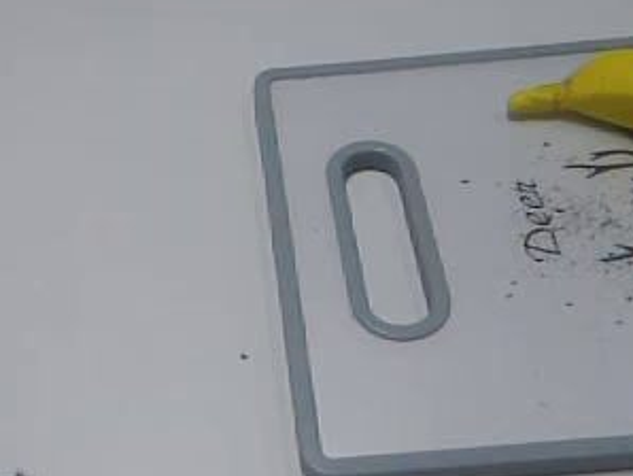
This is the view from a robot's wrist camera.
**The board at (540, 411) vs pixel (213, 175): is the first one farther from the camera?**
No

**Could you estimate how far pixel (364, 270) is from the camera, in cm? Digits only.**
43.7

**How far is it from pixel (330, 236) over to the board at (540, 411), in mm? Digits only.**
116

